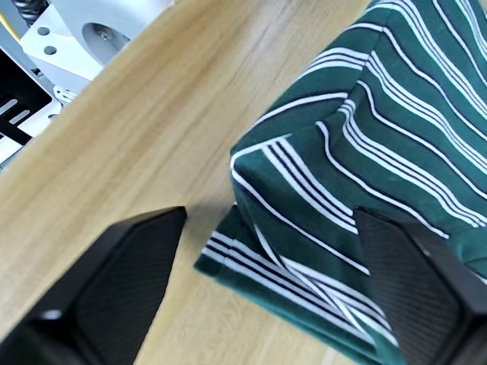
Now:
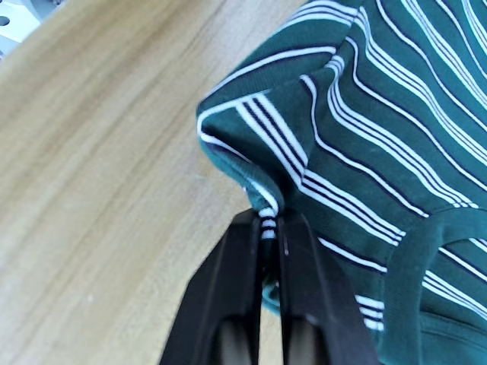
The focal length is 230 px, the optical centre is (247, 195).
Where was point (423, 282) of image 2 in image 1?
hidden
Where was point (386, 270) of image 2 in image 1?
hidden
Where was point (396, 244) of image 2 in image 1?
hidden
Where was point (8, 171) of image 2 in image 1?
[88, 190]
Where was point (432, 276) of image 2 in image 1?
hidden
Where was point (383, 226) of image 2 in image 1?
hidden
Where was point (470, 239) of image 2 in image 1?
out of view
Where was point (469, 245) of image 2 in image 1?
out of view
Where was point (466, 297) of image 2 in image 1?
out of view
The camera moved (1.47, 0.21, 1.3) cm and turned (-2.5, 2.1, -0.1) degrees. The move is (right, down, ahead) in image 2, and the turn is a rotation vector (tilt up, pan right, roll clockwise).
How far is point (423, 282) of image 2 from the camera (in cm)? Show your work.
In image 1: hidden, so can't triangulate
Depth ≈ 11.9 cm
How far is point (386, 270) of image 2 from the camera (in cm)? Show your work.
In image 1: hidden, so can't triangulate
Depth ≈ 11.2 cm
